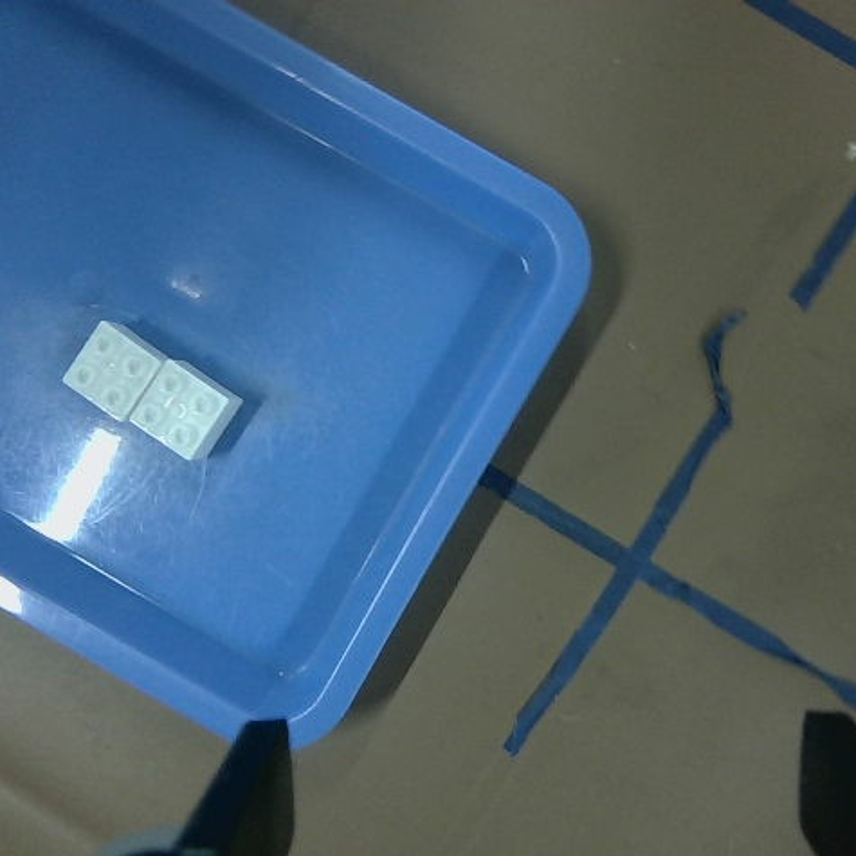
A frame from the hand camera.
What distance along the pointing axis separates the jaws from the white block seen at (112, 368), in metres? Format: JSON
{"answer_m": 0.21}
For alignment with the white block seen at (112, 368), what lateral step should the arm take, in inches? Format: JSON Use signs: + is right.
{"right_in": -7}
